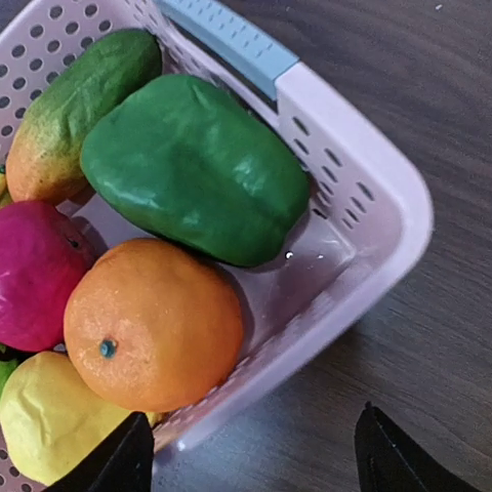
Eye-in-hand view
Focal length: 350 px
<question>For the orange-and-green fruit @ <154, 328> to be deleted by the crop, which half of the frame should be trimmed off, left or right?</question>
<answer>left</answer>
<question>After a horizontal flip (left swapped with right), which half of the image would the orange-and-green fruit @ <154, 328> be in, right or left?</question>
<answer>right</answer>
